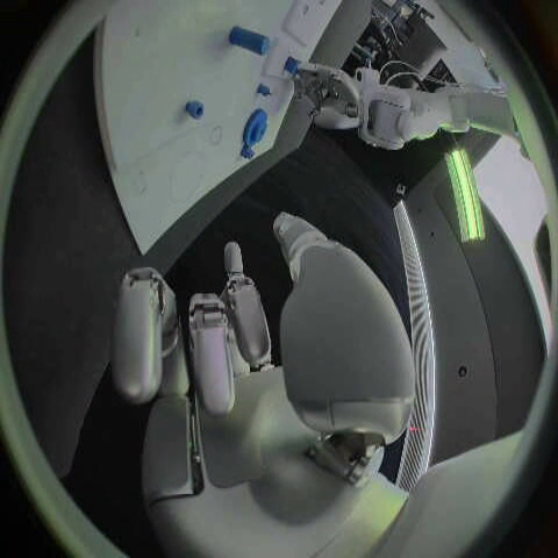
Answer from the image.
[request] quick q: point (161,169) under 270 mm from the cam? Return a boolean.
[reply] true
[request] I want to know how far point (220,151) is from the camera. A rough figure will do.
[reply] 208 mm
[request] camera to point (174,155) distance pls
A rough figure will do.
[reply] 132 mm
[request] Checking: how far is point (188,214) from my camera right now? A rough figure will do.
[reply] 245 mm
[request] I need to know: is point (230,122) over 78 mm from the camera? Return a boolean.
[reply] true
[request] I'm trying to figure out if point (177,204) or point (169,195) is closer to the camera. Which?
[reply] point (169,195)
